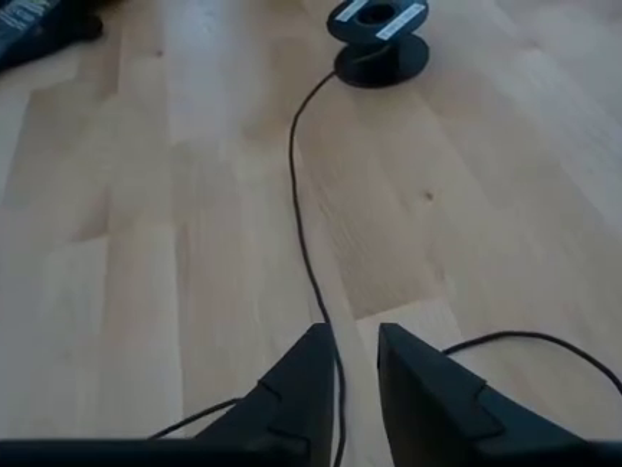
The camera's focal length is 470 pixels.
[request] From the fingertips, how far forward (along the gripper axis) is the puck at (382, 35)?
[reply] About 22.9 cm, forward only.
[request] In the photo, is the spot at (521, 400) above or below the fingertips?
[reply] In the photo, the spot at (521, 400) is below the fingertips.
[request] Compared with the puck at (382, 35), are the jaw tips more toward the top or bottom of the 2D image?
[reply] The jaw tips are nearer the bottom of the 2D image than the puck at (382, 35).
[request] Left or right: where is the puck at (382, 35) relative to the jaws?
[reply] Right, judging by the image.
